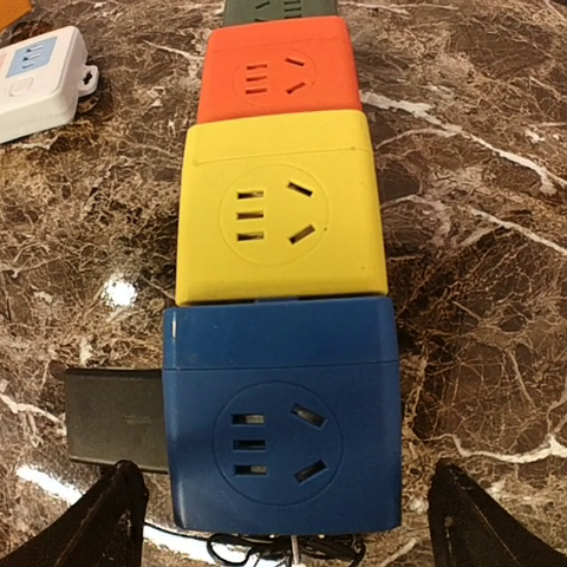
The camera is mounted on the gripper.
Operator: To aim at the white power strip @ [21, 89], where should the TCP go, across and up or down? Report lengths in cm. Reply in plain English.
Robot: The offset is 17.1 cm left and 11.4 cm up.
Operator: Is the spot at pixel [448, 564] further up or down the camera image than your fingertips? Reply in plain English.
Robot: In the camera image, the spot at pixel [448, 564] appears further down.
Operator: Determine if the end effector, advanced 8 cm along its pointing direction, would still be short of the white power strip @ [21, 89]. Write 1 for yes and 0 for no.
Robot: 1
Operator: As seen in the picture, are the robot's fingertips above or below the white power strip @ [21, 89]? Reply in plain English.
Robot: The robot's fingertips appear below the white power strip @ [21, 89] in the picture.
